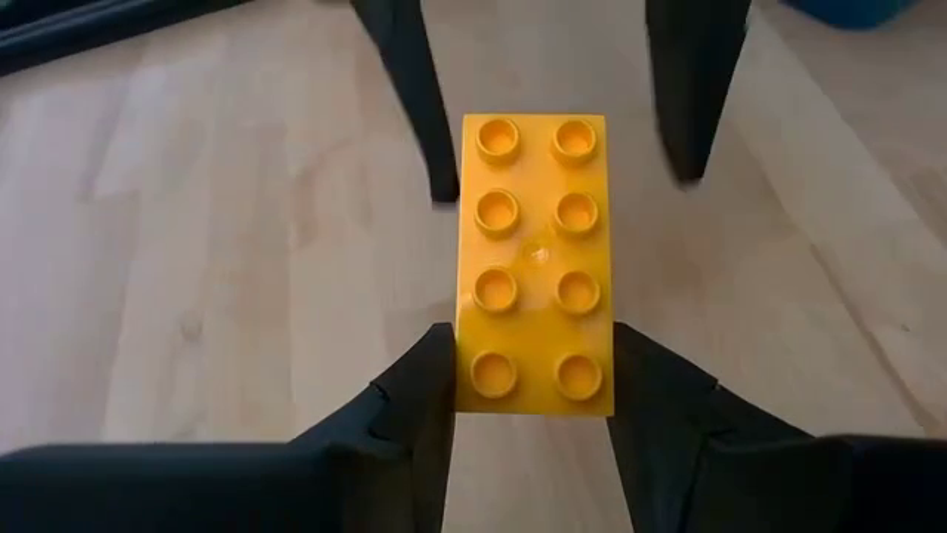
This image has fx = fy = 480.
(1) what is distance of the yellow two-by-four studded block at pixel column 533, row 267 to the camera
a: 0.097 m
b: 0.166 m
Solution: a
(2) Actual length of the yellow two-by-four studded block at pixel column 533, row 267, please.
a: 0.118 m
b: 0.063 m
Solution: b
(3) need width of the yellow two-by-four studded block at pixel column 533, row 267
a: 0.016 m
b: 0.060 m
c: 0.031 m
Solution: c
